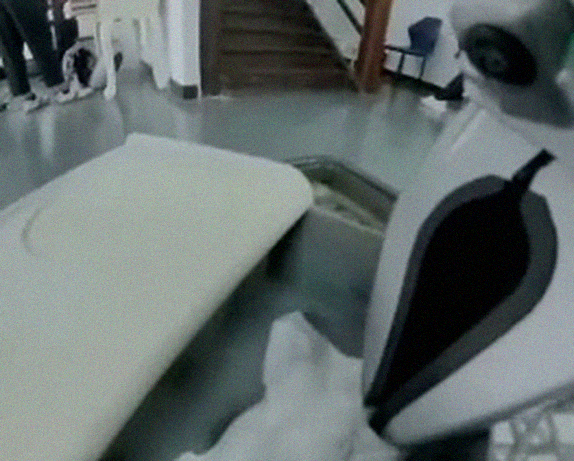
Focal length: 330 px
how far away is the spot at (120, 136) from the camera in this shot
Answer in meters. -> 1.70 metres
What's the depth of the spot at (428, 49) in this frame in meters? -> 3.44 metres
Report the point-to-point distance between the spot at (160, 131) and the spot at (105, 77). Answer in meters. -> 1.30 metres
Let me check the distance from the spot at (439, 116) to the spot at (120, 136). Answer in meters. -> 2.48 metres
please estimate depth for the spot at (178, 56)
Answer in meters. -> 2.20 metres
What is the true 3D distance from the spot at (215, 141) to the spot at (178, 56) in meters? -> 0.98 metres
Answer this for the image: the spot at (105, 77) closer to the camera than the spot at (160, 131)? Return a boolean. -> False
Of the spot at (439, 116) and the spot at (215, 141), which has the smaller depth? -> The spot at (215, 141)
